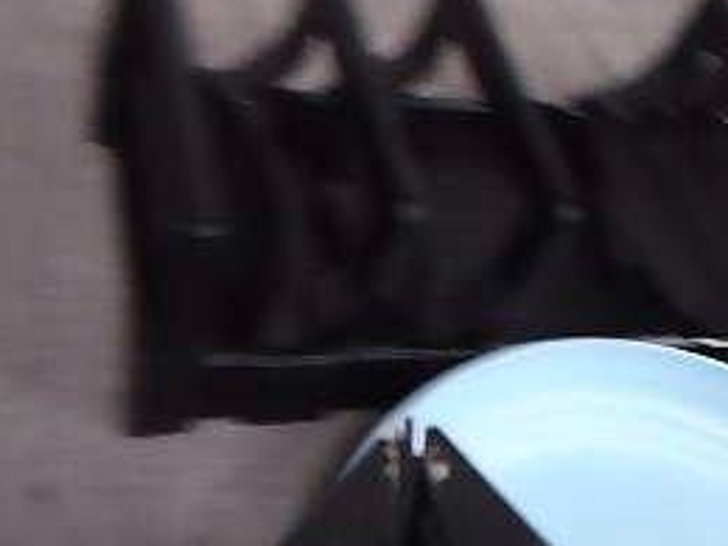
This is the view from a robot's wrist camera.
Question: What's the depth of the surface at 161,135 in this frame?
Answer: The surface at 161,135 sits about 31.0 cm away.

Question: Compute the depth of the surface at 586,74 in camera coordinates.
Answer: Estimated at 49.9 cm.

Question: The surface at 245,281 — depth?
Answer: Its depth is about 34.7 cm.

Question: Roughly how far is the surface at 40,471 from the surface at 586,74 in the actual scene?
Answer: Roughly 27.8 cm in a straight line.

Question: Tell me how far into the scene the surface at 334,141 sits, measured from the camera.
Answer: Around 38.6 cm.

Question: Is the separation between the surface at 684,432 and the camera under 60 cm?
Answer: Yes.

